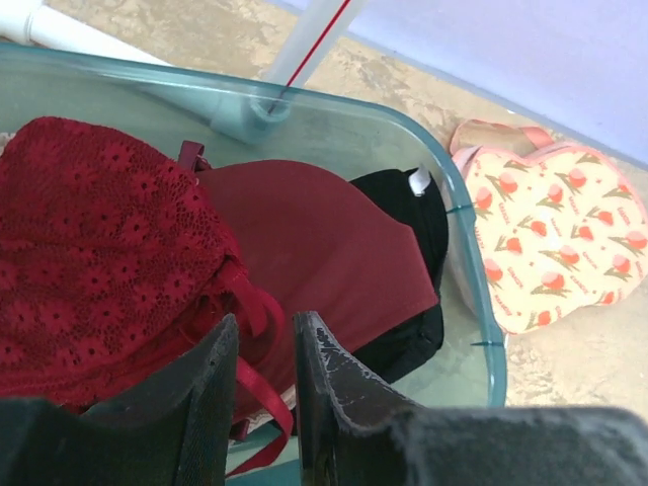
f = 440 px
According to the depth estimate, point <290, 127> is 31.0 cm from the camera.
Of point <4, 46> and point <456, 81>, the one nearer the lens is point <4, 46>.
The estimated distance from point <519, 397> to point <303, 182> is 32.3 cm.
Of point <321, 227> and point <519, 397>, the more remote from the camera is point <519, 397>.
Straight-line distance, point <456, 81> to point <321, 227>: 39.4 cm.
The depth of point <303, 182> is 23.1 cm.
